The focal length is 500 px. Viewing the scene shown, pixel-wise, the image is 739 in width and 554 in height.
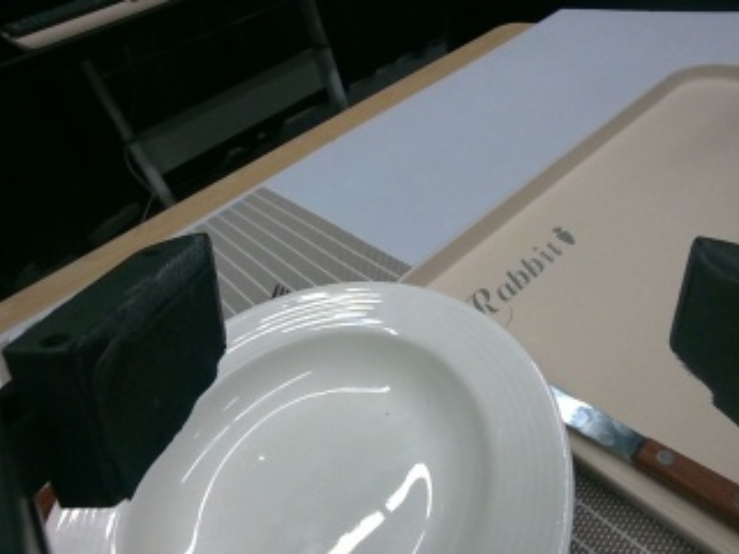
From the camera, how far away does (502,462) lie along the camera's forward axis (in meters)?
0.182

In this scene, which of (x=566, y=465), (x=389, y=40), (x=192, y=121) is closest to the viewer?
(x=566, y=465)

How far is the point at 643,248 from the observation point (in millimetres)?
278

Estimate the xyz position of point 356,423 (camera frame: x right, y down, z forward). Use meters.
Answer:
(-0.005, 0.069, 0.238)

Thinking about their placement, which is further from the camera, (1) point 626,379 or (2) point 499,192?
(2) point 499,192

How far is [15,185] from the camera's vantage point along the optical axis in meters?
1.443

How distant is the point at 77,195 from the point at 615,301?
1671 millimetres

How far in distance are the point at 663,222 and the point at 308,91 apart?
1821 mm

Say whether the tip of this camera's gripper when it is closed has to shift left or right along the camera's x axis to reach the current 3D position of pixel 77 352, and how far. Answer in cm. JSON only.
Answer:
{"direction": "left", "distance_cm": 5.4}

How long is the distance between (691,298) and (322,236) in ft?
1.042

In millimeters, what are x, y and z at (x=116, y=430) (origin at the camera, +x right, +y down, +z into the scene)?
(-32, 20, 67)

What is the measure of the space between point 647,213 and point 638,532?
0.651 feet

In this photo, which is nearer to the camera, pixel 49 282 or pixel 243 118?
pixel 49 282

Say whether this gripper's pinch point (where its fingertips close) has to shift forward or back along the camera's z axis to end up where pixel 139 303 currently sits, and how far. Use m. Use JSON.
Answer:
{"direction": "back", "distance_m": 0.039}

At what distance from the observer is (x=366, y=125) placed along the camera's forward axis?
0.523 metres

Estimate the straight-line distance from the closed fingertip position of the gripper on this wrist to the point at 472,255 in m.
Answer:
0.209

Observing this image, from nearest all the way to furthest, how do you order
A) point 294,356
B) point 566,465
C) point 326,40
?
point 566,465 < point 294,356 < point 326,40

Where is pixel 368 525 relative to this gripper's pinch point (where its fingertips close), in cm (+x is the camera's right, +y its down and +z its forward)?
(-2.0, 9.3, 8.9)

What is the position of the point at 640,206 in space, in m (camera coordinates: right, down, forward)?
(0.174, -0.045, 0.307)

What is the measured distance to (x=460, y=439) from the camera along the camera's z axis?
207mm

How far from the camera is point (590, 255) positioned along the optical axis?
0.286 m

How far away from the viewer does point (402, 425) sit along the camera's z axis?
22.9 cm

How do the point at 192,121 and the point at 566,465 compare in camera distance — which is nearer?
the point at 566,465

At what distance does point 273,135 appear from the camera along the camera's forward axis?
2.198m

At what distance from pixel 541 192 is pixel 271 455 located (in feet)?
0.801

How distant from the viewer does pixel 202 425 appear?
9.68 inches

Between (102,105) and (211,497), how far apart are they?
1.576 metres
